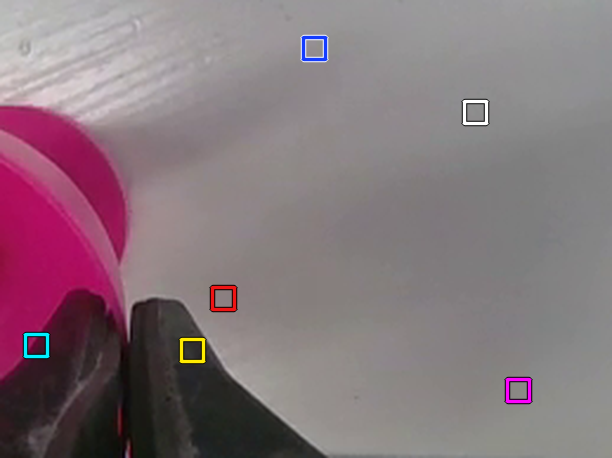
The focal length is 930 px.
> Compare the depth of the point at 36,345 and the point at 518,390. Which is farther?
point at 518,390
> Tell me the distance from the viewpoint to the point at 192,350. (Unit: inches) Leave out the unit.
4.4
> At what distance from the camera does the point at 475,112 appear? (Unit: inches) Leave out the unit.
11.8
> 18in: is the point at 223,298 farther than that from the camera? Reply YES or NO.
NO
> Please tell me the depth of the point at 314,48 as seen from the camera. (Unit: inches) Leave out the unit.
11.5
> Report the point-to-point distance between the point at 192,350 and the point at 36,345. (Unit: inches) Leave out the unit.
0.7
